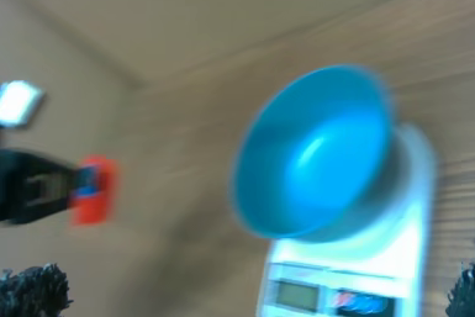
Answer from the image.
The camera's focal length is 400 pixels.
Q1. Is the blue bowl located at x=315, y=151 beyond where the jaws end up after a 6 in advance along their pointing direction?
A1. yep

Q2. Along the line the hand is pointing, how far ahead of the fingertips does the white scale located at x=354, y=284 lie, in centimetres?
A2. 19 cm

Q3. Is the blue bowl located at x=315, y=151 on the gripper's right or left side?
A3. right

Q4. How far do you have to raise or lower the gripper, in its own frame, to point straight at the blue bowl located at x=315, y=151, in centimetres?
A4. down 11 cm

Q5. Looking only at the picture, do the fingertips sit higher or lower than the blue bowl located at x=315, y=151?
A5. lower

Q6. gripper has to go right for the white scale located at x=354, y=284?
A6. yep

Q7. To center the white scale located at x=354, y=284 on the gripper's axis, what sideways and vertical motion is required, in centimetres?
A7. right 8 cm; down 18 cm

